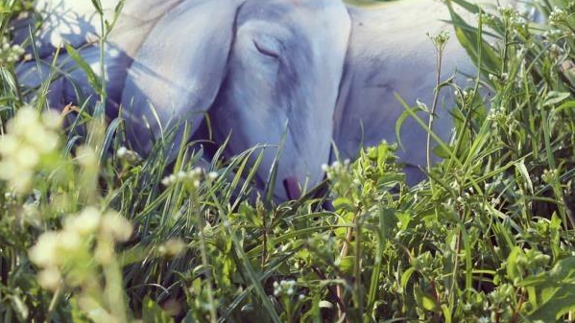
[request] Is the white wildflower cluster @ x=77, y=246 more distant from the camera than 20 cm? Yes or no?
[reply] Yes.
[request] Give me the range from the camera to pixel x=293, y=241. Tell me briefly.
[reply] Estimated at 67.3 cm.
[request] Let me know the depth of pixel x=45, y=181. Tell me briefly.
[reply] Roughly 64.2 cm from the viewpoint.
[request] At what distance from the camera does pixel x=79, y=198 appear? Tell me briefly.
[reply] Roughly 65.8 cm.
[request] Let me know the depth of pixel x=460, y=264. Answer in a sentence.
[reply] It's roughly 66.1 cm from the lens.
[request] Could you work out the distance between the white wildflower cluster @ x=77, y=246 and pixel x=460, y=264? Tell me briefly.
[reply] Just about 25.5 cm.
